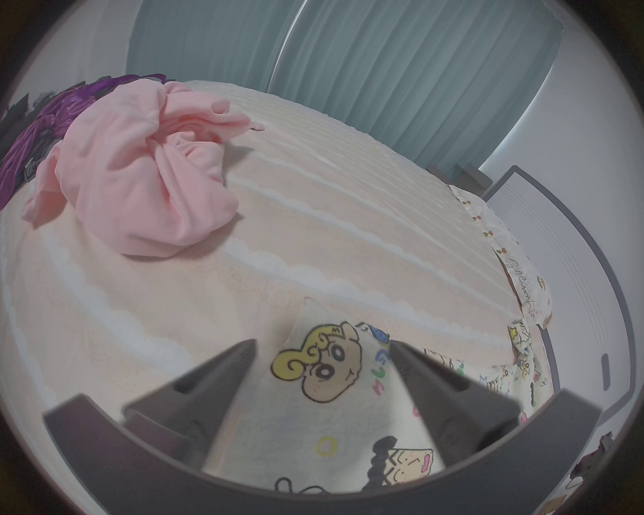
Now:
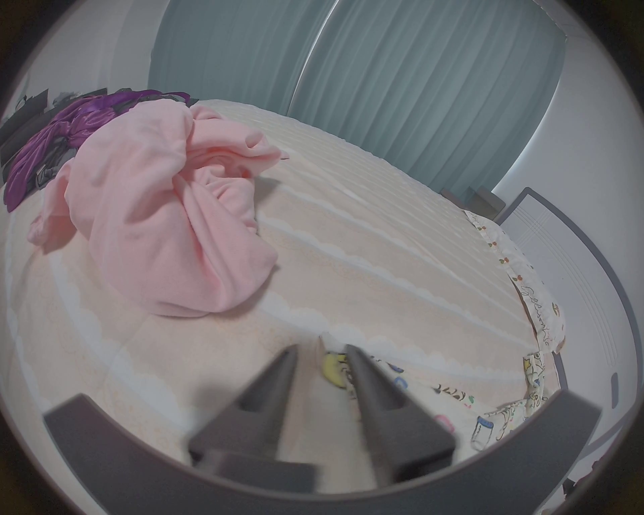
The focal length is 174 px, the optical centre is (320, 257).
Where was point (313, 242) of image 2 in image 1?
[279, 198]
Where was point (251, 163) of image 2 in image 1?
[220, 129]
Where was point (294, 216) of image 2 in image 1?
[262, 177]
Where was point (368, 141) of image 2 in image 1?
[352, 117]
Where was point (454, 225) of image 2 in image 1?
[435, 197]
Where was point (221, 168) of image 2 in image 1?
[191, 133]
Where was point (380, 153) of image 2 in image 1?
[364, 129]
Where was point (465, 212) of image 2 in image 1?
[450, 187]
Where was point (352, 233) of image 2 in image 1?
[321, 192]
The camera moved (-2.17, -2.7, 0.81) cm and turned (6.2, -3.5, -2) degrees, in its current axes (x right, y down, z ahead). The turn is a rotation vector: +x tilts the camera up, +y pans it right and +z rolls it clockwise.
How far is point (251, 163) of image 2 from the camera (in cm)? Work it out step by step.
Match in image 1: (220, 129)
Lens distortion: too large to triangulate
Depth by eye ≈ 14.2 cm
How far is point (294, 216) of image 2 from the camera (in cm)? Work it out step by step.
Match in image 1: (262, 177)
Lens distortion: too large to triangulate
Depth by eye ≈ 18.1 cm
